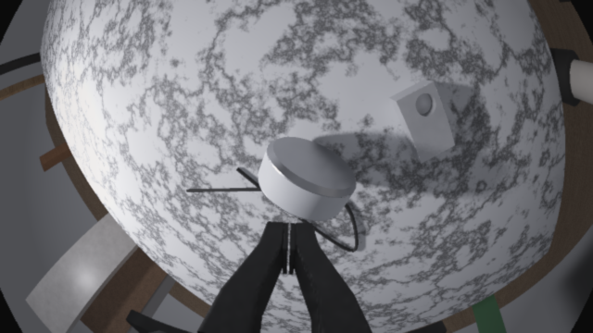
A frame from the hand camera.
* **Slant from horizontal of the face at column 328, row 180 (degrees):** 90
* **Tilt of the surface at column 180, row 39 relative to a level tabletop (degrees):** 0
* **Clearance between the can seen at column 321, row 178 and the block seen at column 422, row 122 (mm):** 65
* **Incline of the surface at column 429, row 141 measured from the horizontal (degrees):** 0
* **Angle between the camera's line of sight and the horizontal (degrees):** 61
